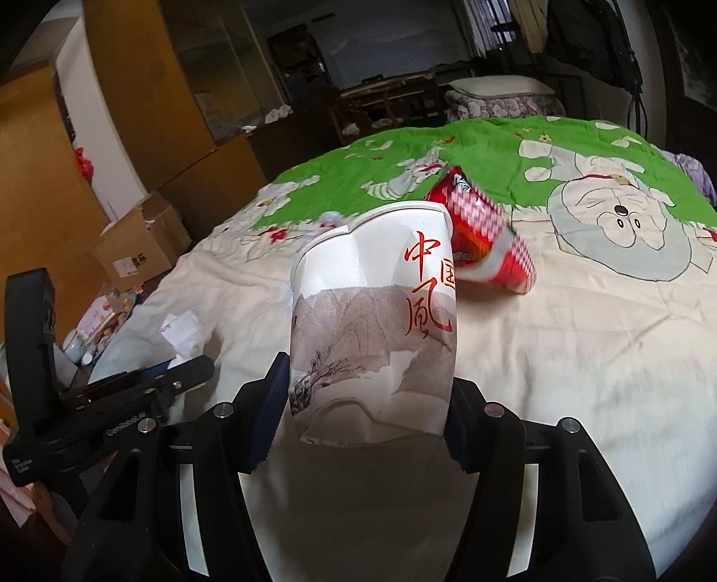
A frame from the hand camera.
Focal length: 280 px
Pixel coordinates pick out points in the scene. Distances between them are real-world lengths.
what is distance between the point at <278, 263> and the point at <533, 348> 24.4 cm
what is distance between the point at <388, 507> and the point at <447, 221> 12.6 cm
what is distance between the point at <248, 239> and the point at <245, 340> 20.2 cm
Say which is more distant from the camera: the point at <260, 204> or the point at <248, 239>. the point at <260, 204>
Estimate the distance between the camera and the point at <388, 507>. 9.4 cm
Please verify whether the lens is less than 10 cm from the point at <278, 263>. Return a boolean. false
quick check: the point at <533, 348> or the point at <245, 340> closer to cam? the point at <533, 348>
What distance separates the point at <447, 221> from the camera? 9.9 cm
